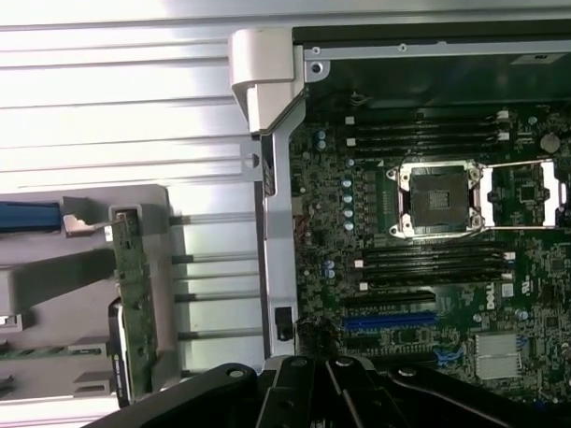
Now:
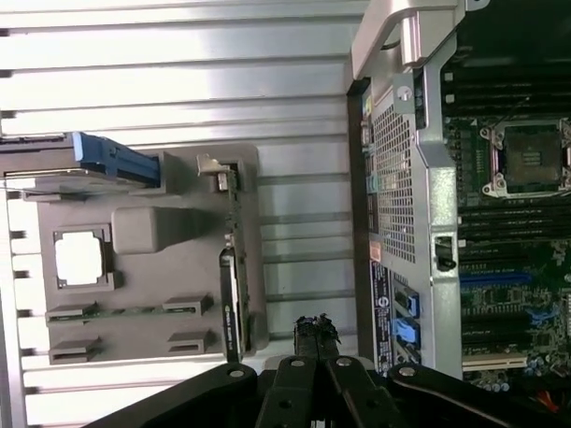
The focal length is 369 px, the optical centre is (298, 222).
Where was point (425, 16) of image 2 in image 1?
[264, 88]
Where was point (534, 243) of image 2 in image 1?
[442, 283]
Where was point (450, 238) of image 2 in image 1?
[290, 309]
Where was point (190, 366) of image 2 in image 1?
[101, 404]
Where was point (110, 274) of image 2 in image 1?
[19, 315]
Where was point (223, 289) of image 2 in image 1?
[112, 338]
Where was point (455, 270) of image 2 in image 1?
[295, 340]
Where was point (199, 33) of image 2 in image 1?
[110, 74]
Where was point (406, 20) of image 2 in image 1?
[250, 90]
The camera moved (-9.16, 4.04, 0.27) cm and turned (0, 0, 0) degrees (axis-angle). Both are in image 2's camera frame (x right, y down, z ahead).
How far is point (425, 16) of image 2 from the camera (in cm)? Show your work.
Same point in image 1: (264, 88)
Lens distortion: small
Corrected for the turn = (264, 88) rotated by (0, 0, 0) degrees = (264, 88)
Shift in x = 264 − 425 = -161 px
Pixels from centre = 264 − 298 = -34 px
Depth = (focal length × move right − pixels from centre × move ahead) ÷ shift = (369 × (-9.16) − (-34) × 0.27) ÷ (-161) = (-3380.04 − (-9.18)) ÷ (-161) = -3370.86 ÷ (-161) = 20.9 cm
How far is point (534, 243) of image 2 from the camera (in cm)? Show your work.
Same point in image 1: (442, 283)
Lens distortion: small
Corrected for the turn = (442, 283) rotated by (0, 0, 0) degrees = (442, 283)
Shift in x = 442 − 534 = -92 px
Pixels from centre = 442 − 298 = 144 px
Depth = (focal length × move right − pixels from centre × move ahead) ÷ shift = (369 × (-9.16) − 144 × 0.27) ÷ (-92) = (-3380.04 − 38.88) ÷ (-92) = -3418.92 ÷ (-92) = 37.2 cm
